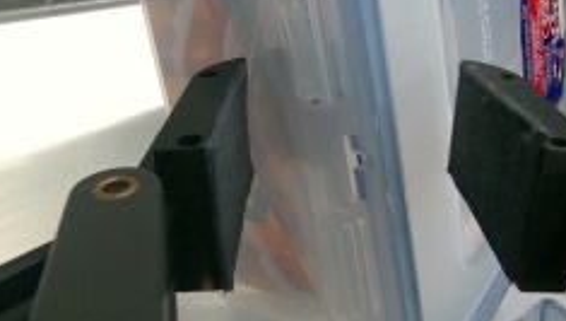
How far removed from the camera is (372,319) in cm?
14.0

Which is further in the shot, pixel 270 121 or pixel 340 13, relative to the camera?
pixel 270 121

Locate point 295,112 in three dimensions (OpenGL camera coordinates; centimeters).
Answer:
(0.3, 1.2, -12.8)

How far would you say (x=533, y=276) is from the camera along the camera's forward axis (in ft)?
0.281

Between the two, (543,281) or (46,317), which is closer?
(46,317)

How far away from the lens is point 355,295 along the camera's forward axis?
142 mm

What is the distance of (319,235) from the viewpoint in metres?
0.143

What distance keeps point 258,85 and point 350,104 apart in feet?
0.103

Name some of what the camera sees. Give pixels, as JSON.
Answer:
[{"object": "clear plastic container", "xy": [386, 68]}]

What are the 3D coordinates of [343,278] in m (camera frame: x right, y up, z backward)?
(0.017, -0.032, -0.144)

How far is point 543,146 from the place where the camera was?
77 millimetres

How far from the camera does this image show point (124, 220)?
69mm

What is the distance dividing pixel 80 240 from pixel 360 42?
0.065m

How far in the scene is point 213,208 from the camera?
8.4 centimetres

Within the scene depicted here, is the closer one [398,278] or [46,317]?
[46,317]

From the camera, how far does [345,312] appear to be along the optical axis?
0.492 ft

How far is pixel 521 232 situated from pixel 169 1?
0.125 metres

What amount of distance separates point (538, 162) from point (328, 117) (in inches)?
2.05
